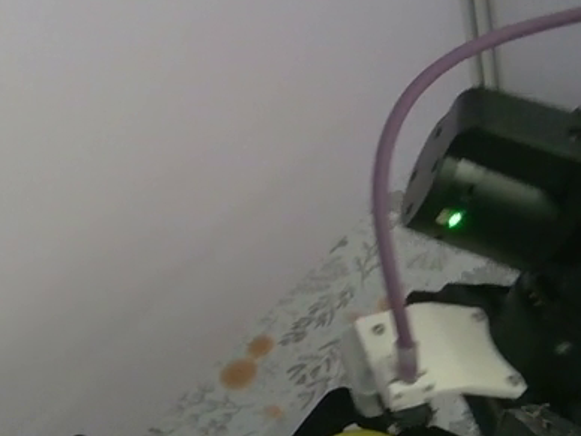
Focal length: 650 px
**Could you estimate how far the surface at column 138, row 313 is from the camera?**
23.8 inches

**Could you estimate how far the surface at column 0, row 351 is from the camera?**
19.8 inches

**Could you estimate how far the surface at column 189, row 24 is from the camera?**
22.3 inches

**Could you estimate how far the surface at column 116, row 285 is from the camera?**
22.6 inches

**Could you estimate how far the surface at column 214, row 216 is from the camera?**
25.4 inches

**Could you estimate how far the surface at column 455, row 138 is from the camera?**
11.3 inches

